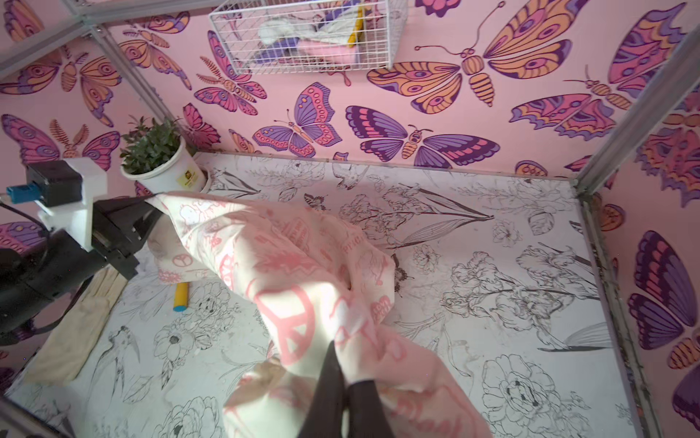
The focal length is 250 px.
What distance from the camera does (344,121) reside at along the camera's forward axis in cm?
65.6

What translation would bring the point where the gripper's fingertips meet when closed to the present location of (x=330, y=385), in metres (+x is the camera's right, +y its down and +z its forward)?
(-0.005, -0.004, -0.024)

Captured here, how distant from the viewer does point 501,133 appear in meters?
0.56

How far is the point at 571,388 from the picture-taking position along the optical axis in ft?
1.22

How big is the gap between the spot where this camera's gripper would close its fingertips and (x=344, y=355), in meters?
0.01

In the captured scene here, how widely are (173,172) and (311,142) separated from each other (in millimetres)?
382

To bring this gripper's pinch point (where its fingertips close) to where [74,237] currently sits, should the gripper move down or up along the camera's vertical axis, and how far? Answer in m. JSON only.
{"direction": "up", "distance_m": 0.027}

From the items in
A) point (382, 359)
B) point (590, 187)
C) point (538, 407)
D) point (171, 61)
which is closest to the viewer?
point (382, 359)

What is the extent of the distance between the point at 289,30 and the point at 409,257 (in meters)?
0.45

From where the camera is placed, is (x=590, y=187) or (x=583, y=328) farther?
(x=590, y=187)

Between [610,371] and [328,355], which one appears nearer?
[328,355]

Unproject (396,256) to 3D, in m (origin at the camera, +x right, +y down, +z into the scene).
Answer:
(0.114, 0.084, 0.539)

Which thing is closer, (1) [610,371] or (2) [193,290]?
(1) [610,371]

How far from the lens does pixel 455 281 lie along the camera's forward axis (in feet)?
1.60

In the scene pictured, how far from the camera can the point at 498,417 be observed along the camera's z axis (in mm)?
368

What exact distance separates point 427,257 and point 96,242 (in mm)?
527

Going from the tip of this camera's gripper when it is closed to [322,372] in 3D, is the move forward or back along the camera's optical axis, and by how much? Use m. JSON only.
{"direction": "back", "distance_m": 0.017}

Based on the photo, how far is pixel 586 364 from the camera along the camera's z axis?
385mm

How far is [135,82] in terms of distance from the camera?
2.385ft

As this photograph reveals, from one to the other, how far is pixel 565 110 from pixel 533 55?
0.13 m

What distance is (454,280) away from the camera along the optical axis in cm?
48.9

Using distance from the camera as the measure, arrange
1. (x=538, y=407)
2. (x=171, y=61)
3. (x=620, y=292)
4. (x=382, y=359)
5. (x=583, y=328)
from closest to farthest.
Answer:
1. (x=382, y=359)
2. (x=538, y=407)
3. (x=583, y=328)
4. (x=620, y=292)
5. (x=171, y=61)

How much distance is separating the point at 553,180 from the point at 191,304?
0.88 metres

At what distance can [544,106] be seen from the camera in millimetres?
494

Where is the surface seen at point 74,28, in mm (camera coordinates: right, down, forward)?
(-648, -417, 587)

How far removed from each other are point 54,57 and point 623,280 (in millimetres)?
1305

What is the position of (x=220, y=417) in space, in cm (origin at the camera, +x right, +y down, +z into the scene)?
(-21.6, 33.0, 42.8)
